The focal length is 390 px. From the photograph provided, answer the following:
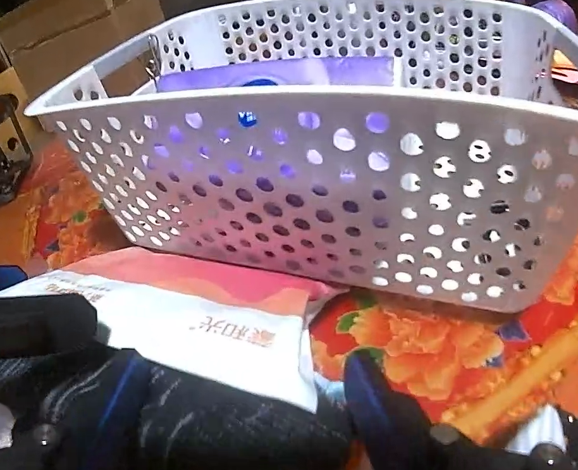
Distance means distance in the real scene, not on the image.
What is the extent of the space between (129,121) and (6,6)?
0.984 meters

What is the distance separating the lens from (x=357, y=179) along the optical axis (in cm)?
14.1

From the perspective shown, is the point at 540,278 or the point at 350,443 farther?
the point at 540,278

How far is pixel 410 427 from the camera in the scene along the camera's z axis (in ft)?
0.260

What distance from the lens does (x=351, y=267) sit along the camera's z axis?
18.9cm

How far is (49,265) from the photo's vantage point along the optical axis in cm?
27.2

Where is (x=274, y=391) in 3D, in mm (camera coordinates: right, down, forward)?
(-4, 49, 115)

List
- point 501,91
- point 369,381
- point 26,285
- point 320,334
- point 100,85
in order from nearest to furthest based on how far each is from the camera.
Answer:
1. point 369,381
2. point 26,285
3. point 320,334
4. point 100,85
5. point 501,91

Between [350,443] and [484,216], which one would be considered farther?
[484,216]

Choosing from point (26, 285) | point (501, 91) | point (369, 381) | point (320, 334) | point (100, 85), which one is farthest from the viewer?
point (501, 91)

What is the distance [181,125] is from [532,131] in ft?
0.423

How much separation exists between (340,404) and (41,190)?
1.313 ft

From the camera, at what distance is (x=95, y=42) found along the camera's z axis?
39.2 cm

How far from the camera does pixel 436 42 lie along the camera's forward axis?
0.871 ft

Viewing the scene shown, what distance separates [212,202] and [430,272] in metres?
0.107

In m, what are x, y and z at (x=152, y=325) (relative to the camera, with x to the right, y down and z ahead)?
(-0.049, 0.033, 0.132)

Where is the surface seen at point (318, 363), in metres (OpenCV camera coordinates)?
(0.016, 0.064, 0.187)

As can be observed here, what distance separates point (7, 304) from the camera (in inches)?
3.48

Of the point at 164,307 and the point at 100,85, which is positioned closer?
the point at 164,307

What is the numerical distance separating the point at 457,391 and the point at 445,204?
92 millimetres

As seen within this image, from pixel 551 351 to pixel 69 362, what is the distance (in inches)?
8.93

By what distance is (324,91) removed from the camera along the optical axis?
0.381 feet

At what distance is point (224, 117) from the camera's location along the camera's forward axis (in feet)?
0.451
